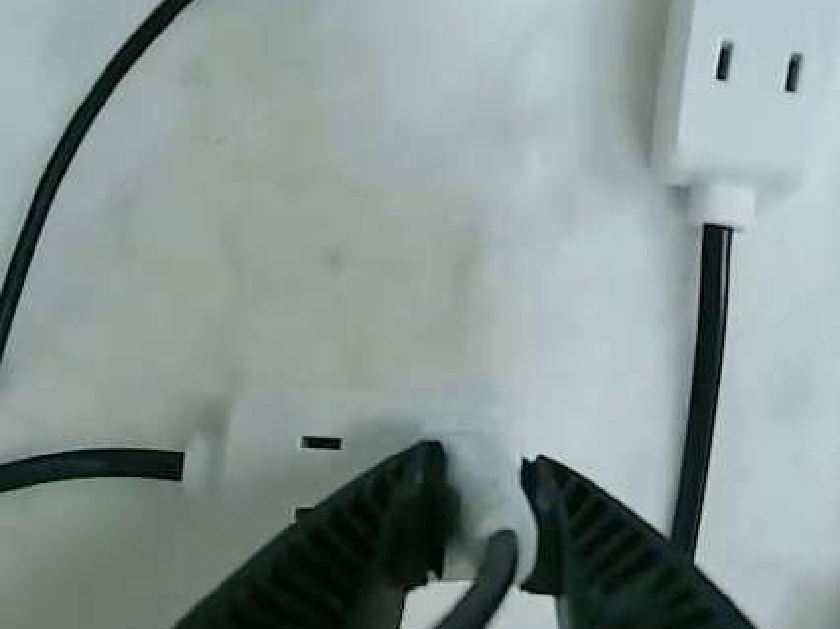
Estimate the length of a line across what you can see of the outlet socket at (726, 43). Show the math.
Actual size ~ 2.8 cm
Opposite edges: (668, 35), (834, 60)
Size in the image = sqrt((834 - 668)**2 + (60 - 35)**2) = 168 px
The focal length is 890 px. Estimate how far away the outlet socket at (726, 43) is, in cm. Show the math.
Distance = focal length * actual size / size in the image = 890 * 2.8 / 168 = 14.8 cm
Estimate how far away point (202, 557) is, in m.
0.168
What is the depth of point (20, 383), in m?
0.172
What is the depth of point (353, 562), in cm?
10.7
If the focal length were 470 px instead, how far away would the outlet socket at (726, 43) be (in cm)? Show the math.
Distance = focal length * actual size / size in the image = 470 * 2.8 / 168 = 7.8 cm
